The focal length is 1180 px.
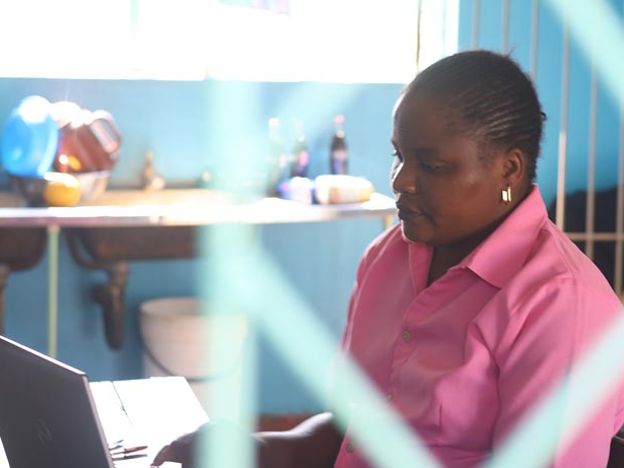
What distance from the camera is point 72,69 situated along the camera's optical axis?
426 cm

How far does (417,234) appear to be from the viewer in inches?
62.1

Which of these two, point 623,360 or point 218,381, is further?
point 218,381

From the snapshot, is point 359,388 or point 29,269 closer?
point 359,388

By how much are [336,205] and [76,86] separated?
1.00m

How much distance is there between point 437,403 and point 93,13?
3117mm

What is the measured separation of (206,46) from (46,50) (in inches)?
22.0

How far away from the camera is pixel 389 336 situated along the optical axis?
1621 millimetres

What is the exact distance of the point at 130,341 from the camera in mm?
4359

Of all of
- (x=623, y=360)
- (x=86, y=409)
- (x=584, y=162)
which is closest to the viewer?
(x=86, y=409)

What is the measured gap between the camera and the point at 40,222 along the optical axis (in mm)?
3596

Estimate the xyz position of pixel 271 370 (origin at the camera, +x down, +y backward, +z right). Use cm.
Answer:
(51, -446, -15)

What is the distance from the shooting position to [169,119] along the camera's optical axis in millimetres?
4261

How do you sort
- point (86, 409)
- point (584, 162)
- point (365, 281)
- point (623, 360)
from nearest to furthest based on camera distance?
point (86, 409) < point (623, 360) < point (365, 281) < point (584, 162)

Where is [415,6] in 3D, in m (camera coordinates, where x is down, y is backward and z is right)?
(-0.85, -4.41, 0.39)

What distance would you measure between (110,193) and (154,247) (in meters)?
0.32

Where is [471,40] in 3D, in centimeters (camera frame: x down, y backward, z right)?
(-70, -423, 58)

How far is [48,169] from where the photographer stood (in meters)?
3.84

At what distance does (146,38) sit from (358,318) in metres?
2.82

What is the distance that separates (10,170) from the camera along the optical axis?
3880mm

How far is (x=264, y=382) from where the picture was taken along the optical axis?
4.46 m

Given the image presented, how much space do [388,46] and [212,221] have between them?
113 cm

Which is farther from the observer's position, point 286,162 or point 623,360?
point 286,162
